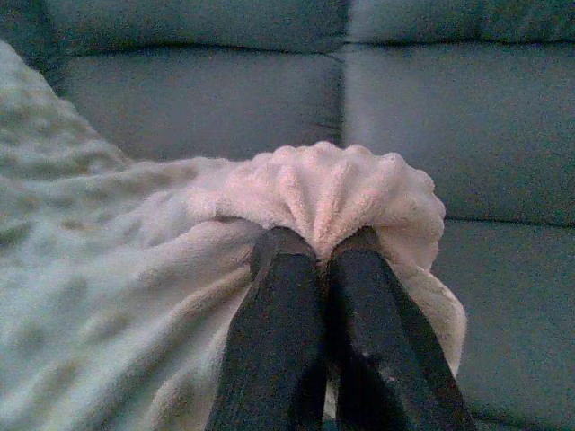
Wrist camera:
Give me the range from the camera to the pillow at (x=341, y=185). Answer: 9.8cm
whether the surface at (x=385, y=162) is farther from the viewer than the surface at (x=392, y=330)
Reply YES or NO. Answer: YES
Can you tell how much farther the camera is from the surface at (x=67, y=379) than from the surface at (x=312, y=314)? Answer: 2.5cm
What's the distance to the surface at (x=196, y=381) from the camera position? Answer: 8.5cm
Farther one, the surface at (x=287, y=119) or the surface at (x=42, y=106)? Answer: the surface at (x=287, y=119)
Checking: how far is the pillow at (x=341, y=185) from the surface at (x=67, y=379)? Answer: 8.4cm
